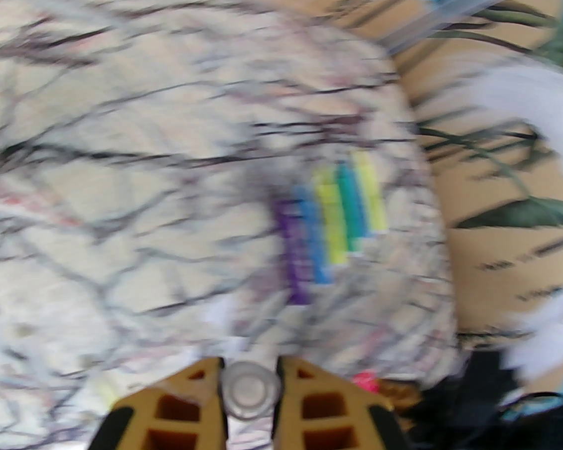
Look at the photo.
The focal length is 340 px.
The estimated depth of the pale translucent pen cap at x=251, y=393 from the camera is 0.072 meters.
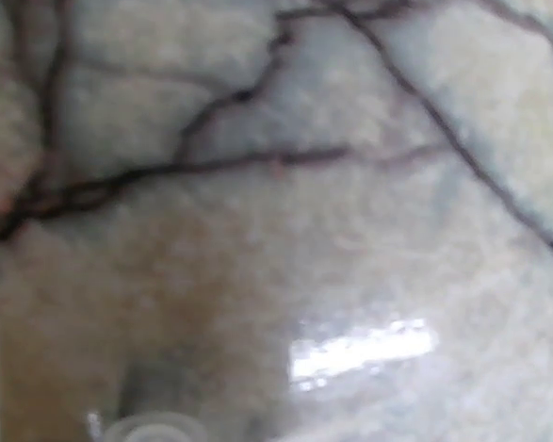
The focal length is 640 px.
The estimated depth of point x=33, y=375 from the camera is 0.085 meters.
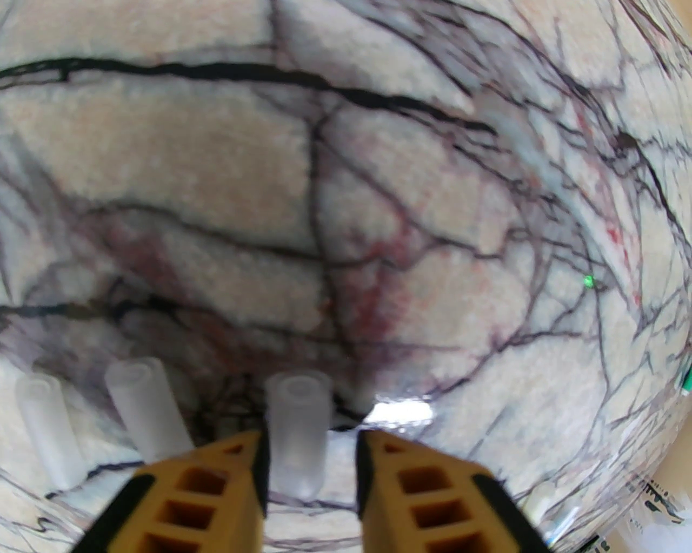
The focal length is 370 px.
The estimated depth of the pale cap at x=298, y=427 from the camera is 0.080 meters.
